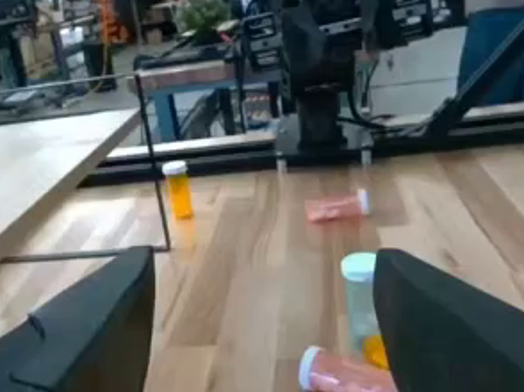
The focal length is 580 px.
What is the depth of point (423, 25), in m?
0.552
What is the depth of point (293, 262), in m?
0.524
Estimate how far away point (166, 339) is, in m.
0.442
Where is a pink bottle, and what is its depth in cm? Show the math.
Location: (339, 207)
Endpoints: (308, 214), (367, 201)
Apparent size = sqrt((367 - 308)^2 + (214 - 201)^2) = 60 px
True size ≈ 6.2 cm
Distance = focal length * true size / apparent size = 580 * 6.2 / 60 = 59.9 cm
